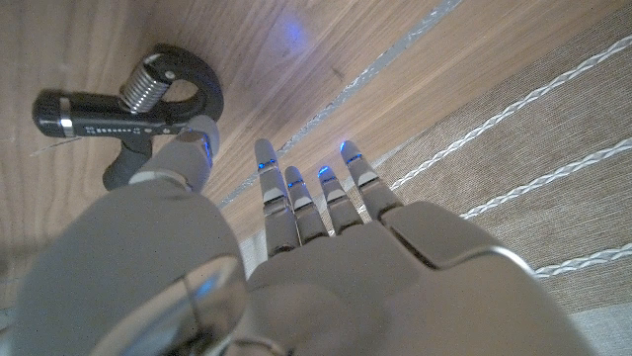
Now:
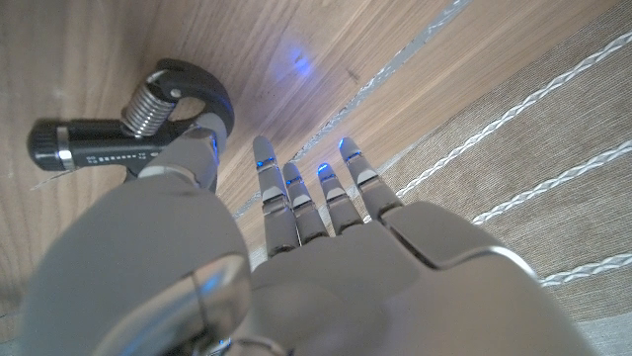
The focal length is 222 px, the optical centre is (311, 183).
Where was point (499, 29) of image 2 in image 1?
[477, 41]
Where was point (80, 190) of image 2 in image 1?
[76, 160]
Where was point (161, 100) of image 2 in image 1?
[156, 80]
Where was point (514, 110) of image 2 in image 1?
[494, 119]
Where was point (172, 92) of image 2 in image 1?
[166, 74]
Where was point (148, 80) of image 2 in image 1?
[145, 61]
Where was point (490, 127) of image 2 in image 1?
[472, 133]
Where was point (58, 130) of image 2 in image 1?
[61, 100]
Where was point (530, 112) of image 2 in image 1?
[508, 122]
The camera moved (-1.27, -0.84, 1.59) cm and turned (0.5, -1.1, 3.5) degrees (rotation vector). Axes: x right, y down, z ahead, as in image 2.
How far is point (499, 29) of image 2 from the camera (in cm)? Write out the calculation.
In image 1: (477, 41)
Lens distortion: small, but non-square pixels can throw off triangulation
Depth ≈ 22.3 cm
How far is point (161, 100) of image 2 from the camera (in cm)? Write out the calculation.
In image 1: (156, 80)
Lens distortion: small, but non-square pixels can throw off triangulation
Depth ≈ 11.5 cm
